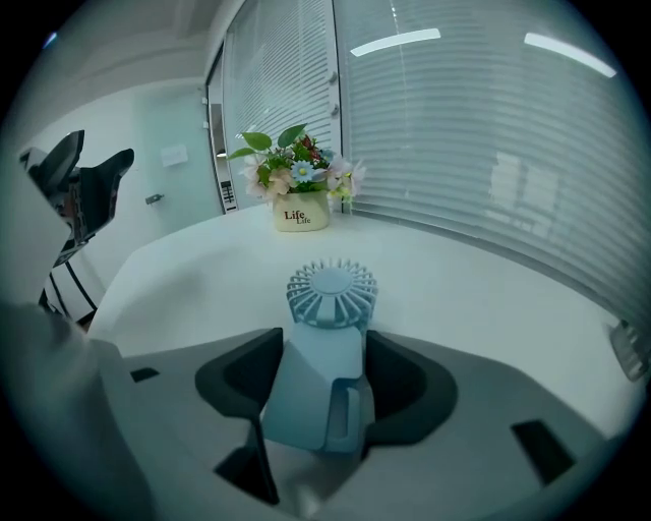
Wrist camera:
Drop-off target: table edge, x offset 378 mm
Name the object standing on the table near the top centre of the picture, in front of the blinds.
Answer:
A pot of flowers
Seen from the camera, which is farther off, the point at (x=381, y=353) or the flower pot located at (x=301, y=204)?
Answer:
the flower pot located at (x=301, y=204)
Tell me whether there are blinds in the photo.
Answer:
Yes
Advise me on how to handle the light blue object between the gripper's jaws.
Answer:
Grip it gently by its flat body and avoid squeezing the slatted round head.
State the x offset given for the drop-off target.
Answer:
378 mm
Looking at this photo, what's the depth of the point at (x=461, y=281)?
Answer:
16.0 cm
